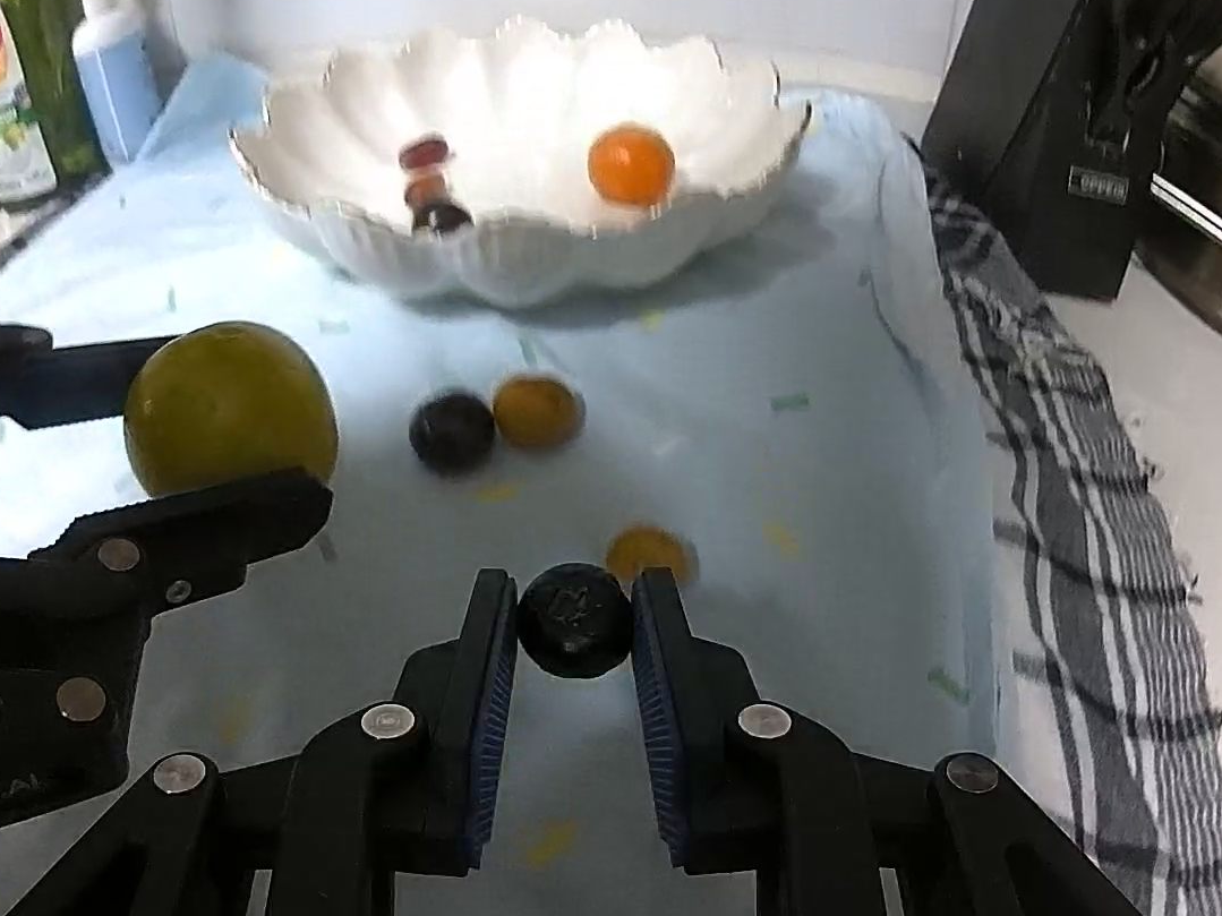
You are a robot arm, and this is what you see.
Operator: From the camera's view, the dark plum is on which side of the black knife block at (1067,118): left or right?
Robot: left
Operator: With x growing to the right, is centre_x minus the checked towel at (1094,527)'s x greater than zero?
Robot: no
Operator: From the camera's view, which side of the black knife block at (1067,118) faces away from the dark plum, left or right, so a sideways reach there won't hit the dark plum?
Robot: right
